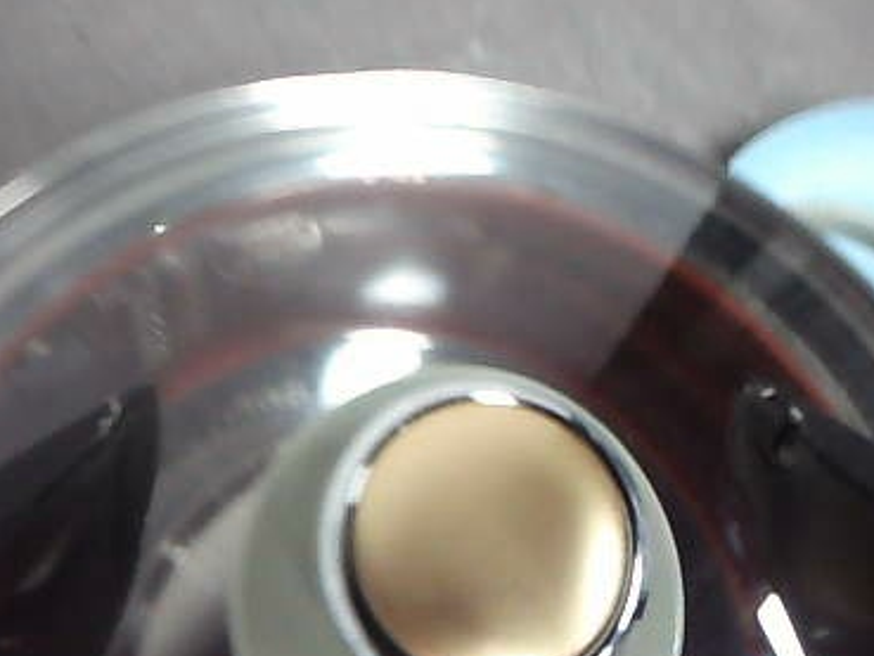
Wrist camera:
[request] distance left right from fingers to the lid at (280, 252)?
(A) right: 43 mm
(B) left: 43 mm
[reply] B
[request] What's the remaining forward stroke to the lid at (280, 252)?
(A) 140 mm
(B) 211 mm
[reply] A
